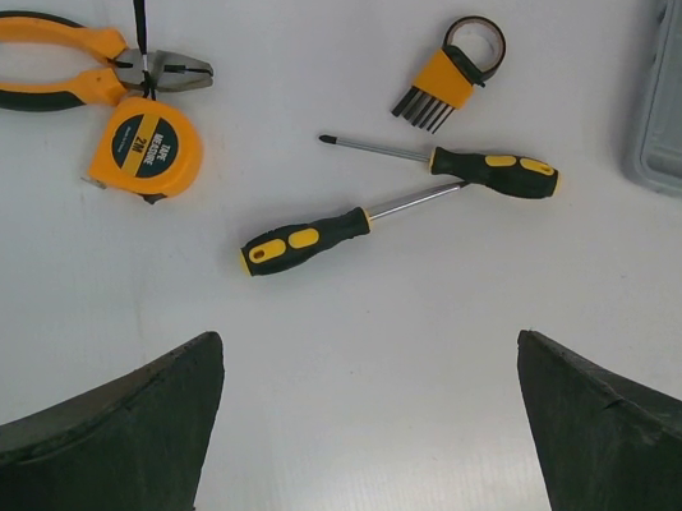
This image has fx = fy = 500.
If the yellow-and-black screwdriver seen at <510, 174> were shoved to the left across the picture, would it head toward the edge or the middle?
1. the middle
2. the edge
1
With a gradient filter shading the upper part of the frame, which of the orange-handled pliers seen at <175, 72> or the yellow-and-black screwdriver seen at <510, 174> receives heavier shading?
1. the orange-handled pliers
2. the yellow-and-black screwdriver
1
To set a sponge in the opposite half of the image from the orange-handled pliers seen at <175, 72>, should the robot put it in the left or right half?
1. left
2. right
2
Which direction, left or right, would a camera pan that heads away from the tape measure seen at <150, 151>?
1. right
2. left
1
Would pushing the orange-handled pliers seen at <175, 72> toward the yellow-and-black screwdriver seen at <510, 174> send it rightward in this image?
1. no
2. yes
2
